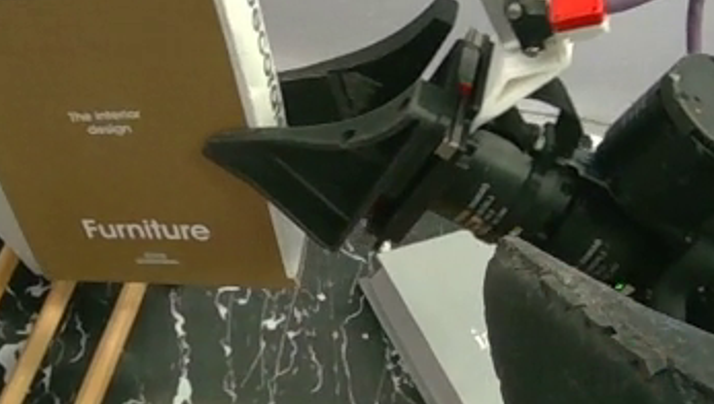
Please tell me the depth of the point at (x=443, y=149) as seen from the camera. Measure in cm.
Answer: 36.6
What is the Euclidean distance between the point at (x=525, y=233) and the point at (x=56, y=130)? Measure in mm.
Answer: 232
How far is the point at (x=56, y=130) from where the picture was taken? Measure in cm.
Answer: 43.4
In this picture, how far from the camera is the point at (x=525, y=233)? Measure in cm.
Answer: 41.0
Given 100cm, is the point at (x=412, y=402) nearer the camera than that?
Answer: yes
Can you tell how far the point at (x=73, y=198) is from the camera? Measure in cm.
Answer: 46.9
